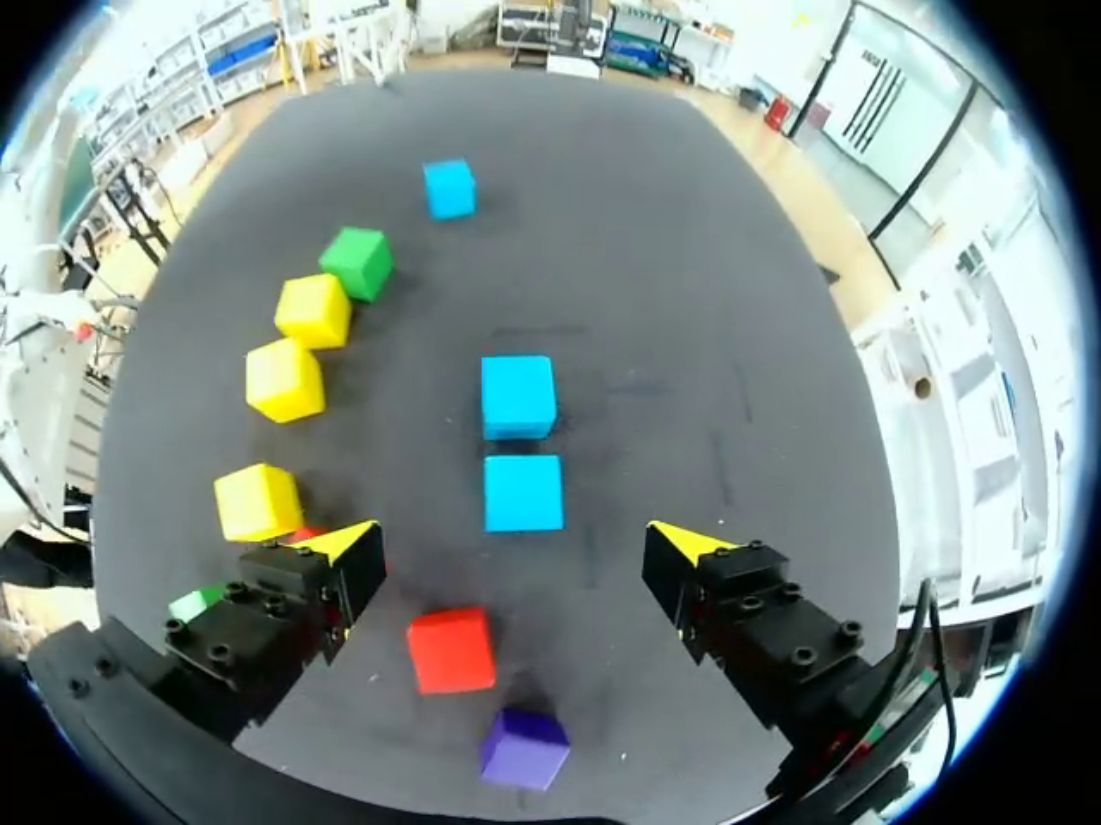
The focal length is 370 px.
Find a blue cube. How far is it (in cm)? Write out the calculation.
Location: (523, 494)
Edges: (484, 494), (561, 494)
Span in the image = 561 − 484 = 77 px
Actual span ≈ 3.0 cm
Distance = focal length × actual span ÷ span in the image = 370 × 3.0 ÷ 77 = 14.4 cm
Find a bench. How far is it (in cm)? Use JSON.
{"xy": [688, 258], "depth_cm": 23.8}
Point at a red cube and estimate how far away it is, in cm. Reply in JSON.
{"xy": [453, 652], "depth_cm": 11.3}
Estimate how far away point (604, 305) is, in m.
0.212
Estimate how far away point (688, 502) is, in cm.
17.2
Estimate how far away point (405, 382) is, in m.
0.183
